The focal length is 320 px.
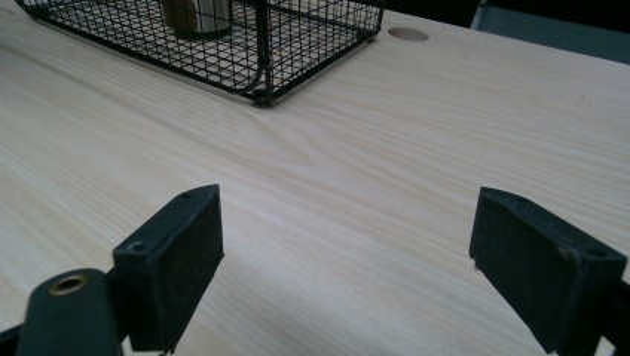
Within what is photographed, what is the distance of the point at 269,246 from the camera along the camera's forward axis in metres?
0.149

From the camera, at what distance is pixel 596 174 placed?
203 mm

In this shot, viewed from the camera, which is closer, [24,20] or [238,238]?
[238,238]

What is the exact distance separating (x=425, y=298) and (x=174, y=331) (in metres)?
0.104

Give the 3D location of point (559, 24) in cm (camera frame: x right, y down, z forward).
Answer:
(121.1, -75.9, 158.5)

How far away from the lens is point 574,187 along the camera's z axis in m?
0.193

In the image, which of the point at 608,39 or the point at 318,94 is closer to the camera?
the point at 318,94

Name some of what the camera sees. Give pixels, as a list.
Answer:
- basket [245, 45]

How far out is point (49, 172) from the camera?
0.581 feet

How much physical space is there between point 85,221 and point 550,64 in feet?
1.409

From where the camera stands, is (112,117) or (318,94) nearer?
(112,117)

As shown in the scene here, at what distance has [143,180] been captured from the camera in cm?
17.6

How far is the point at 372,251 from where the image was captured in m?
0.150

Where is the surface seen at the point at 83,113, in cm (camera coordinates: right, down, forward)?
(-15.9, -4.4, 22.2)

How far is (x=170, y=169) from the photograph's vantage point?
0.184 metres

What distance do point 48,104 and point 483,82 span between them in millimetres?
353

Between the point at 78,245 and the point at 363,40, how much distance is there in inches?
11.91

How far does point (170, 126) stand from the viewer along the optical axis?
8.49 inches
